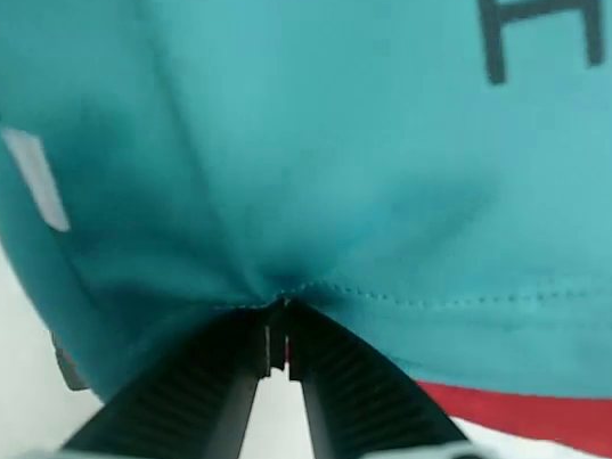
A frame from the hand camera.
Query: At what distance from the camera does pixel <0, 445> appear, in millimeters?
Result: 199
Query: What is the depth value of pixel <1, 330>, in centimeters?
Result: 17.7
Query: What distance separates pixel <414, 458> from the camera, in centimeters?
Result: 7.7
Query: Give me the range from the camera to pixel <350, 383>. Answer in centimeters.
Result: 10.0
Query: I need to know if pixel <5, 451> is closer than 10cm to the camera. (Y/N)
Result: N.
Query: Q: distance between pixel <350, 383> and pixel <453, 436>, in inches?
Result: 0.9
